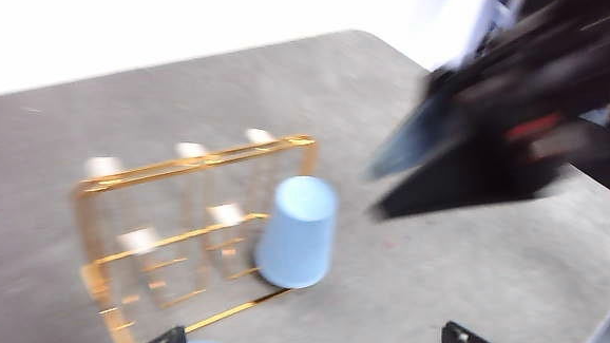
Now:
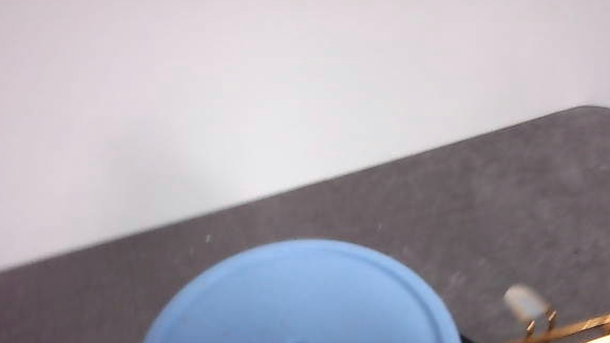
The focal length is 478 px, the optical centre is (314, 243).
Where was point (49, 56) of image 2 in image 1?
out of view
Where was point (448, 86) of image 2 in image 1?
out of view
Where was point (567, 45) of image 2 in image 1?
out of view
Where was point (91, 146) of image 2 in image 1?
out of view
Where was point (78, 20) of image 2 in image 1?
out of view
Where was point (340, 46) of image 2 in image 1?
out of view
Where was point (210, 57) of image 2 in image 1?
out of view
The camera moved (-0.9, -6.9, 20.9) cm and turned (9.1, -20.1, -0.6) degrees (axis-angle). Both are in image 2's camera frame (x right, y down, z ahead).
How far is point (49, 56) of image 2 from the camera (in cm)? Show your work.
Same point in image 1: out of view, so can't triangulate
Depth ≈ 46.2 cm
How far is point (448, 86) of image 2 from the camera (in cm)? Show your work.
Same point in image 1: out of view, so can't triangulate
Depth ≈ 68.2 cm
